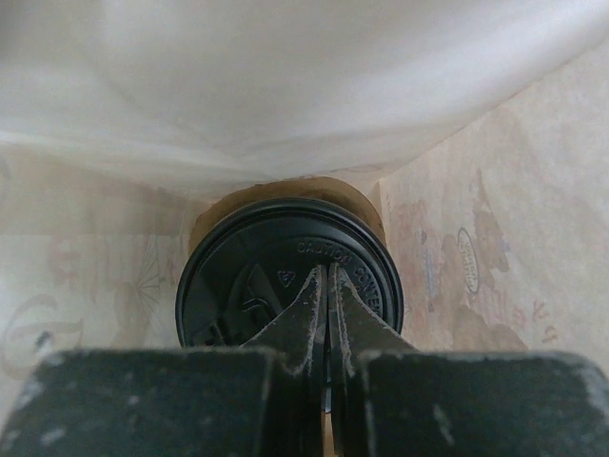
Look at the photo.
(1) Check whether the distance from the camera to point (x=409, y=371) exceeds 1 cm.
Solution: Yes.
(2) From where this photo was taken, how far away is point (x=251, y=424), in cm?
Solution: 3.1
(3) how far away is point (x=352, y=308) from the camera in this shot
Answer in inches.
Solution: 3.9
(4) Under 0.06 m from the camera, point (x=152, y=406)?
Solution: Yes.
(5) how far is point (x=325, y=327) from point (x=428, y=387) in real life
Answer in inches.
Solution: 2.4
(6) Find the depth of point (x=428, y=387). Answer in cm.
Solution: 3.1
